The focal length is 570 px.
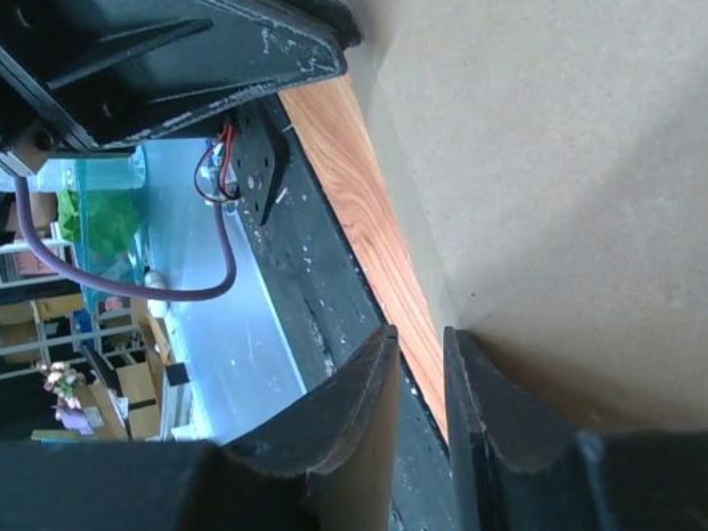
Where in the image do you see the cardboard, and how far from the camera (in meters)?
[694,153], 0.089 meters

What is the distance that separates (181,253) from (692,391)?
0.634m

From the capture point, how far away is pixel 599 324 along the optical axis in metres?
0.110

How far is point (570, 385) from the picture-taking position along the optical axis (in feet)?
0.392

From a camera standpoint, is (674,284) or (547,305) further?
(547,305)

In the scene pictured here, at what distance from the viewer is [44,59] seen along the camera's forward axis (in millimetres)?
165

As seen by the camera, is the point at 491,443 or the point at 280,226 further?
the point at 280,226

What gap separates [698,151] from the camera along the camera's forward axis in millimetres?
88

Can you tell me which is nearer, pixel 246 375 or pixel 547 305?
pixel 547 305

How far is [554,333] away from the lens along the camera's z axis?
0.121 metres

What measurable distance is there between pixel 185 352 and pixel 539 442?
2.383 feet

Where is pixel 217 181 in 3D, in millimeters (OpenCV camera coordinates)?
(-102, -64, 454)

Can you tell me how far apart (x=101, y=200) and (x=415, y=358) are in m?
0.684

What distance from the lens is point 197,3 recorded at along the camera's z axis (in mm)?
149

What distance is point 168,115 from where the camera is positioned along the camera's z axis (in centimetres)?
17.9

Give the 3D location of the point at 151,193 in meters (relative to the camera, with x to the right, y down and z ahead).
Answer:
(-0.263, -0.094, 0.790)

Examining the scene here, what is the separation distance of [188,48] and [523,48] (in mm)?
92

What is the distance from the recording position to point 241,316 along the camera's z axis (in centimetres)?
49.0
